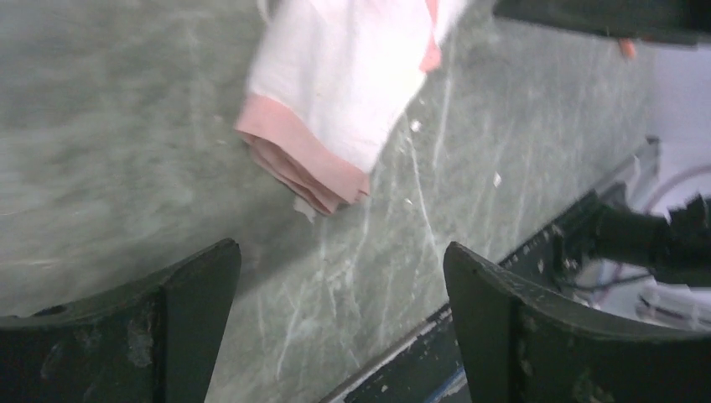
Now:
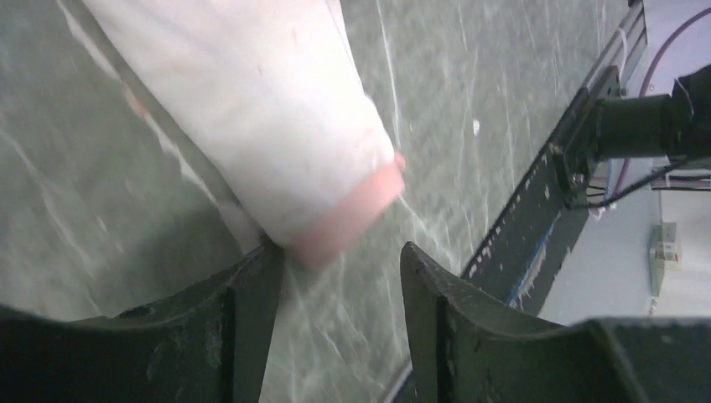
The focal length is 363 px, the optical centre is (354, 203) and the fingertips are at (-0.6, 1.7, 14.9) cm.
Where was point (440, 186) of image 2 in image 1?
[456, 214]
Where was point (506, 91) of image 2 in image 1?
[529, 163]
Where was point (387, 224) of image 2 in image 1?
[406, 224]
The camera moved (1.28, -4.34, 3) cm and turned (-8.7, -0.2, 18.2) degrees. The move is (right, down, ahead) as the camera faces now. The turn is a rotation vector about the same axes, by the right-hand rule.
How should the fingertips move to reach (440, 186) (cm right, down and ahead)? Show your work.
Same point in image 1: (456, 214)
Lens distortion: small
Corrected for the turn = (456, 214) rotated by (8.7, 0.2, -18.2) degrees = (448, 126)
Disparity in y = 126 - 186 = -60 px
Pixels from centre = 126 - 203 = -77 px
Depth = (focal length · move down - pixels from centre · move ahead) / disparity = (363 · (-4.34) - (-77) · 3) / (-60) = (-1575.42 - (-231)) / (-60) = -1344.42 / (-60) = 22.4 cm
Right of the camera = (x - centre x) · depth / focal length = (440 - 354) · 22.4 / 363 = 5.3 cm
Down from the camera = (y - centre y) · depth / focal length = (186 - 203) · 22.4 / 363 = -1.0 cm
From the fingertips = (right, down, depth) - fingertips = (5.3, -1.0, 22.4) - (-0.6, 1.7, 14.9) = (5.9, -2.7, 7.5) cm
Between the fingers? no
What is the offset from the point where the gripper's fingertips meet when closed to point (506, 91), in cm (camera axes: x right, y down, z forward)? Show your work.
Same point in image 1: (529, 163)
Lens distortion: small
Corrected for the turn = (529, 163) rotated by (8.7, 0.2, -18.2) degrees = (507, 51)
Disparity in y = 51 - 91 = -40 px
Pixels from centre = 51 - 203 = -152 px
Depth = (focal length · move down - pixels from centre · move ahead) / disparity = (363 · (-4.34) - (-152) · 3) / (-40) = (-1575.42 - (-456)) / (-40) = -1119.42 / (-40) = 28.0 cm
Right of the camera ≈ 11.9 cm
Down from the camera ≈ -8.7 cm
From the fingertips = (right, down, depth) - fingertips = (11.9, -8.7, 28.0) - (-0.6, 1.7, 14.9) = (12.5, -10.4, 13.1) cm
Between the fingers? no
